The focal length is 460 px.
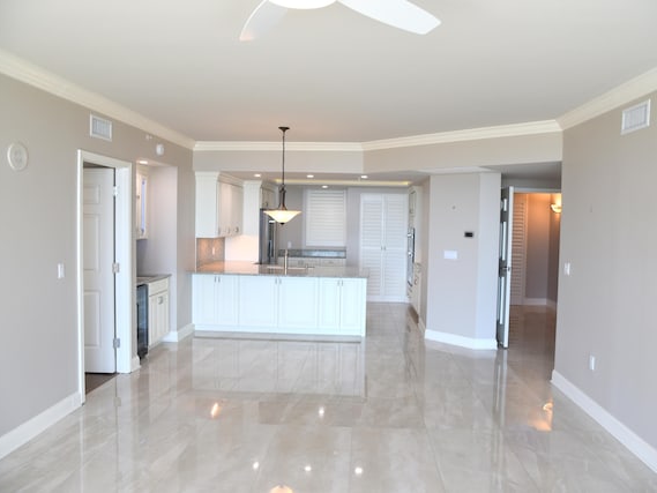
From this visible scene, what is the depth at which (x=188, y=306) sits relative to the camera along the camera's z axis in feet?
20.5

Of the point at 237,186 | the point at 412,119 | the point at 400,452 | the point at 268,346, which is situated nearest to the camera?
the point at 400,452

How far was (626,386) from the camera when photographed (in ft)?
10.7

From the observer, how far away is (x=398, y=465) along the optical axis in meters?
2.91

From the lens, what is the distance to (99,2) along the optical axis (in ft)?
7.46

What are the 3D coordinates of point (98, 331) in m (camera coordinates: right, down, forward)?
(-2.27, 0.85, 4.66)

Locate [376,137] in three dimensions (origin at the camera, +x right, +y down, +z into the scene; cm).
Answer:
(59, -132, 562)

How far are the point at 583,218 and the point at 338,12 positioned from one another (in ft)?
9.56

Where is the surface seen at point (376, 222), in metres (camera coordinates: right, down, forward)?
(0.95, -0.47, 8.98)

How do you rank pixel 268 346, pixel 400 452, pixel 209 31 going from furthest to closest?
1. pixel 268 346
2. pixel 400 452
3. pixel 209 31

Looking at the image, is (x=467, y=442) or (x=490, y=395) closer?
(x=467, y=442)

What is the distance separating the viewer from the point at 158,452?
3.08m

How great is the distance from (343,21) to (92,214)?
330cm

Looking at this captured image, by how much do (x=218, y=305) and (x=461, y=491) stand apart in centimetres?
437

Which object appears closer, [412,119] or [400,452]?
[400,452]

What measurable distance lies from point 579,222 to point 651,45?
5.93ft

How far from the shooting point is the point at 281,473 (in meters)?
2.81

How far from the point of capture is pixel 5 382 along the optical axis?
3.08 metres

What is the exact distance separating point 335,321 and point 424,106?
318 centimetres

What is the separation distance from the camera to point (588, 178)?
3921 mm

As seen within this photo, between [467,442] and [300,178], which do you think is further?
[300,178]

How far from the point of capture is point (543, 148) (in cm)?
457

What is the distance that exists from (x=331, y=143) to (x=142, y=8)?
3.85 metres
